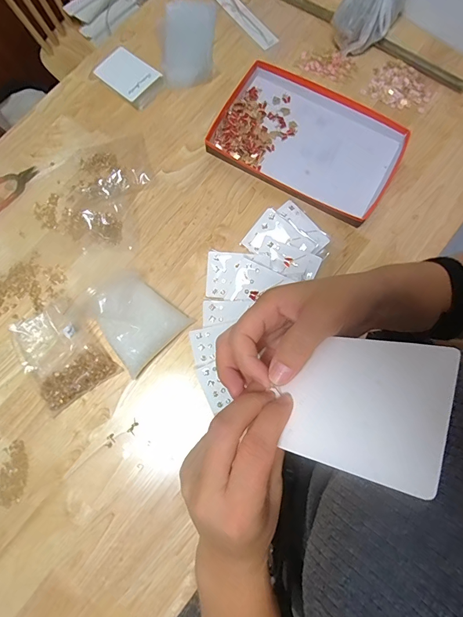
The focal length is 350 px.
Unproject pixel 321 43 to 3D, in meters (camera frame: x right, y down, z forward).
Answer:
(0.185, -0.546, 0.730)

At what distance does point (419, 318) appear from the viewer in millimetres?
298

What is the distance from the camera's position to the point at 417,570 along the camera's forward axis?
7.65 inches

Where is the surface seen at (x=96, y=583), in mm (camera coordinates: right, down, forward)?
(-205, 416, 536)

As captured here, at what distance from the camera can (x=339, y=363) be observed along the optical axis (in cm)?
22.3

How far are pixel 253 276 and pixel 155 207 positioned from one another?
23.8 cm

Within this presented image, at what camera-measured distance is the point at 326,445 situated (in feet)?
0.635

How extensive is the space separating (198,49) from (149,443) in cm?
77.3

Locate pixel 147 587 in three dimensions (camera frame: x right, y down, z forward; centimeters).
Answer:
(-12.7, 42.1, 53.5)

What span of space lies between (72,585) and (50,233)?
0.577 meters

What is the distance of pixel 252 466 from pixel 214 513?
3.3 cm

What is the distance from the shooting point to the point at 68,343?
604 mm

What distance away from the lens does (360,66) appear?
0.721 m

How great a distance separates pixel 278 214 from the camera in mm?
631

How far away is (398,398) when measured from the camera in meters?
0.192

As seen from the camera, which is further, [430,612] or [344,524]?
[344,524]

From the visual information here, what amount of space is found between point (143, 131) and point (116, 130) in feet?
0.171

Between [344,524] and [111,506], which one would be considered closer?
[344,524]

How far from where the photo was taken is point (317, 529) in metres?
0.266

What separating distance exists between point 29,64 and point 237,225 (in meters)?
1.100

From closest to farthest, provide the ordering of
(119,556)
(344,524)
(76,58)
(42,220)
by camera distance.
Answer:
(344,524) → (119,556) → (42,220) → (76,58)

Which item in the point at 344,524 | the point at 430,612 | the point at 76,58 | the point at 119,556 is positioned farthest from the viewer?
the point at 76,58

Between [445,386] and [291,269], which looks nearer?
[445,386]
